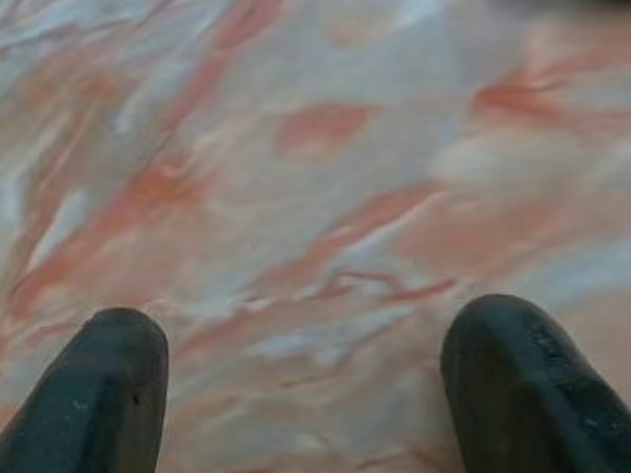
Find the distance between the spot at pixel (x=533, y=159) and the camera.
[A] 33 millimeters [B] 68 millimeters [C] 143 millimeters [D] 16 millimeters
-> C
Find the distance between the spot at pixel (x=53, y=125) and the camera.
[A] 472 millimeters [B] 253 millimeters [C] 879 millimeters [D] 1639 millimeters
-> B
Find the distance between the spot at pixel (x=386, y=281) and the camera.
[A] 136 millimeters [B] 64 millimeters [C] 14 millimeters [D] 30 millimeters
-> A
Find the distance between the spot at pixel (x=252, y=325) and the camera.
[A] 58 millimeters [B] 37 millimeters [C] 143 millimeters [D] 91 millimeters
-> C
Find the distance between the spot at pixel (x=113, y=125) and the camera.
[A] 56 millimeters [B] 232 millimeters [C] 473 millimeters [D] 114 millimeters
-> B
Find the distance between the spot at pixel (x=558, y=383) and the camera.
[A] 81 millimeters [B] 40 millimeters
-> A
